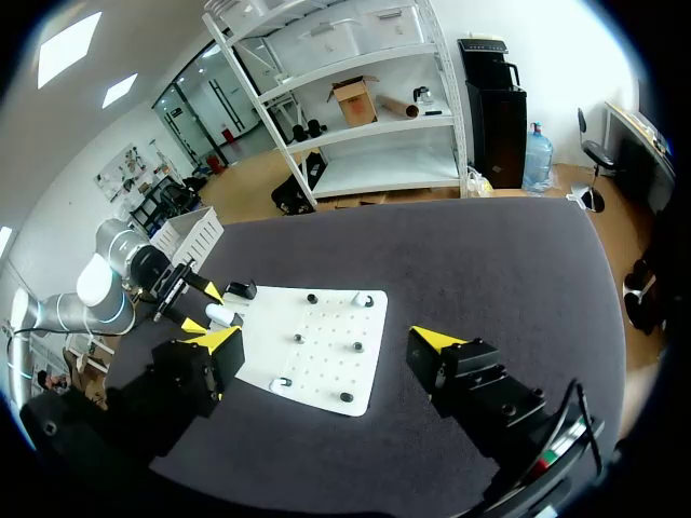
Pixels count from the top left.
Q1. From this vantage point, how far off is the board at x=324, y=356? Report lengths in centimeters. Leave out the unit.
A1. 25.9

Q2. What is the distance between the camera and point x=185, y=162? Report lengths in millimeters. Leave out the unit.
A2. 3707

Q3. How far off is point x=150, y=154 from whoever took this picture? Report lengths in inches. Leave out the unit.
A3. 118.7

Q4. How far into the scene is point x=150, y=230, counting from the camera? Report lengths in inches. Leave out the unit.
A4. 111.7

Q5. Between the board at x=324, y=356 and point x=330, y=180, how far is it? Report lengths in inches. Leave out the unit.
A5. 63.7

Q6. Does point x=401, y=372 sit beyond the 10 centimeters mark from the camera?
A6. Yes.

